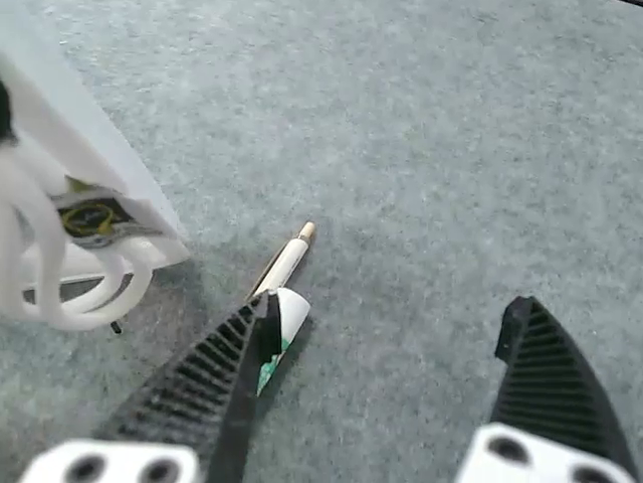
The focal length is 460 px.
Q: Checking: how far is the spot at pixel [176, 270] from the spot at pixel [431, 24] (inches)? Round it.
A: 10in
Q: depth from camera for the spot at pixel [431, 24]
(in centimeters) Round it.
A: 35cm
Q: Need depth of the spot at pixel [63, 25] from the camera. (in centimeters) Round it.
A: 35cm
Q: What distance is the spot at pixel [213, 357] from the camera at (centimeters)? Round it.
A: 10cm
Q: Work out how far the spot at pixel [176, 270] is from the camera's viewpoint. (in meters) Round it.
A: 0.25m
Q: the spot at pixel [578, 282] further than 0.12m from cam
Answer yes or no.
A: yes
